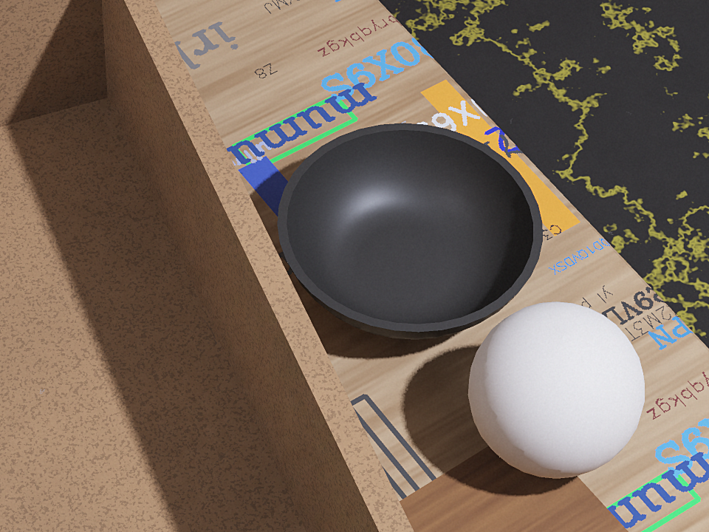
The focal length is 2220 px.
Input: whether the surface at (268,34) is farther from the viewer than the surface at (524,115)
Output: No
Input: The surface at (498,140) and the ball at pixel (556,389): distance?
Output: 14.5 centimeters
Input: Quick sanity check: the ball at pixel (556,389) more than 34 centimeters out from the camera?
Output: Yes
Input: What's the camera's distance to the bowl at pixel (410,230)?
Output: 73.3 centimeters
Input: How far does the camera sit from the surface at (31,219)?
Output: 73.0 centimeters
Input: between the surface at (189,308) and the surface at (476,16) which is further from camera
Output: The surface at (476,16)
Input: What's the camera depth reading for the surface at (498,140)?
Output: 76.4 centimeters
